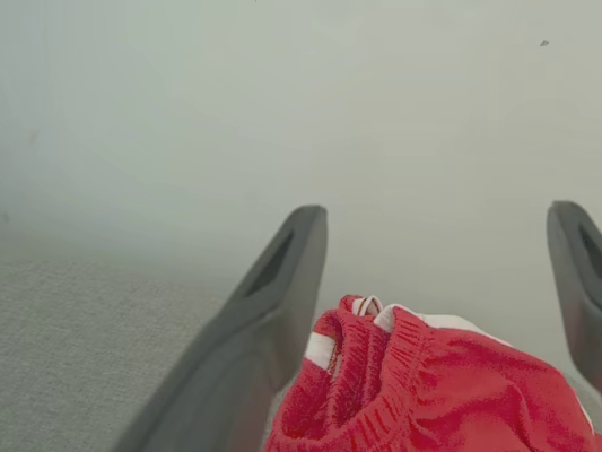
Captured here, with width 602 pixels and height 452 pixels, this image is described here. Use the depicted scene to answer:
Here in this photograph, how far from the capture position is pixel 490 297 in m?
0.53

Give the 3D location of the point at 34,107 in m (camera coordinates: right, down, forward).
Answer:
(-0.217, -0.100, 0.536)

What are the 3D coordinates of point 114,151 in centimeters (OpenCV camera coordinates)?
(-15.6, -6.5, 54.1)

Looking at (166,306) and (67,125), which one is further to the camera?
(67,125)

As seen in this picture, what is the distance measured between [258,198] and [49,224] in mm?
199

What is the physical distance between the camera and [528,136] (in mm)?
448

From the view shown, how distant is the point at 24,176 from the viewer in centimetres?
57.1

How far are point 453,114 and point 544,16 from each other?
0.11m

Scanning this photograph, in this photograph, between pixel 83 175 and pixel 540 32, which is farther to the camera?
pixel 83 175

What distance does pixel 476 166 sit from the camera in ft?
1.55

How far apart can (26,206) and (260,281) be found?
548 millimetres

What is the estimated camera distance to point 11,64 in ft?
1.71

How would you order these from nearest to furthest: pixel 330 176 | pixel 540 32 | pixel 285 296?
pixel 285 296 → pixel 540 32 → pixel 330 176

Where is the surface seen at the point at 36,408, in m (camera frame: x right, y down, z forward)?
(-0.128, 0.091, 0.323)

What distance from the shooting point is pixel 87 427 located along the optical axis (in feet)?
1.04

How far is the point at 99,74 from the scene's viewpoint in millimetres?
508

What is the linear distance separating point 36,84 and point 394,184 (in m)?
0.31

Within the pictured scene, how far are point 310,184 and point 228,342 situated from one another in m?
0.44

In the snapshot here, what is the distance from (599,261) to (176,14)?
1.460 ft

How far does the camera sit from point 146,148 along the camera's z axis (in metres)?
0.53

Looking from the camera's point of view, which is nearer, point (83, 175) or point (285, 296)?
point (285, 296)

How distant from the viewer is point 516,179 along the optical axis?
1.538 ft

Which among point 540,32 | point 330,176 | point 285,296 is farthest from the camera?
point 330,176
